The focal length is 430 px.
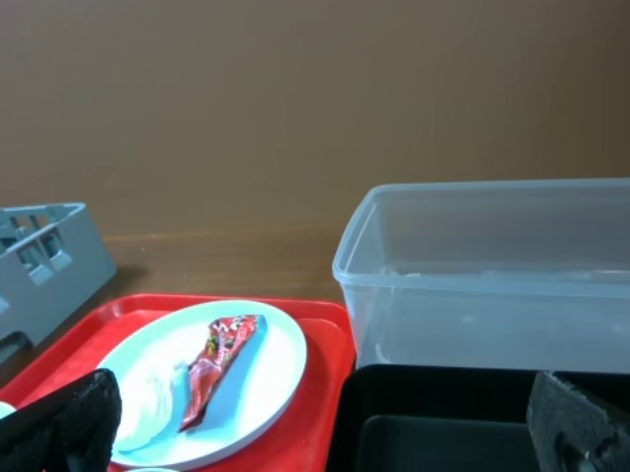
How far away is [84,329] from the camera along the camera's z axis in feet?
1.47

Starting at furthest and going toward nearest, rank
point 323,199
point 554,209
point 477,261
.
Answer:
point 323,199 → point 477,261 → point 554,209

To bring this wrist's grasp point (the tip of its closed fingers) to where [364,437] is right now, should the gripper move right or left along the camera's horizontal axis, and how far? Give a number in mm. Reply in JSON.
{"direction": "right", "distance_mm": 33}

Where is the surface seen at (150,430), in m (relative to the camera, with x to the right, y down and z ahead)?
(-0.123, 0.146, 0.319)

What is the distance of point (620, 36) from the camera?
0.47m

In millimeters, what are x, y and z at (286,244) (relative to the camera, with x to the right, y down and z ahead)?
(-38, 12, 588)

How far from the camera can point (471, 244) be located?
0.44 meters

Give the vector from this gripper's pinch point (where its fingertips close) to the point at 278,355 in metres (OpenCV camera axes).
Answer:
(-0.033, 0.070, 0.278)

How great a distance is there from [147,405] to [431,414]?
0.714 feet

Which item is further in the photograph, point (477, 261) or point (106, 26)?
point (106, 26)

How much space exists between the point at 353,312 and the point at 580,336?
14.7 centimetres

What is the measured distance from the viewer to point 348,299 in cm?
30.4

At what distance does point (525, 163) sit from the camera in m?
0.55

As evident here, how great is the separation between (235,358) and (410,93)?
384 millimetres

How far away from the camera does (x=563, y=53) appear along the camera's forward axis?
0.49m

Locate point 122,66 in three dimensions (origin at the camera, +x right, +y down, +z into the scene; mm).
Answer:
(-264, -234, 588)

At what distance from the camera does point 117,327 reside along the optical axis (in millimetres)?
462

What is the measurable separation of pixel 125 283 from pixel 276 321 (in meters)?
0.26

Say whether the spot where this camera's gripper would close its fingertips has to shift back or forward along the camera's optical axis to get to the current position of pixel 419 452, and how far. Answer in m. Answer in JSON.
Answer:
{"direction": "forward", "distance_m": 0.182}

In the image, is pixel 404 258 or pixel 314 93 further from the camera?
pixel 314 93

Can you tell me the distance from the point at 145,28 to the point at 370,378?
52.5 centimetres

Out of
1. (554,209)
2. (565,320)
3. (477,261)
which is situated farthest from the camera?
(477,261)

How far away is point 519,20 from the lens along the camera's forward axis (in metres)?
0.48

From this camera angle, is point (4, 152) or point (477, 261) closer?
point (477, 261)

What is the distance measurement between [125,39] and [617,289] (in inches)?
24.22

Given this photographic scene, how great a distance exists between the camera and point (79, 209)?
1.758ft

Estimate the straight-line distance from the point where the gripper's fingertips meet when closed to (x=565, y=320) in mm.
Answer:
223
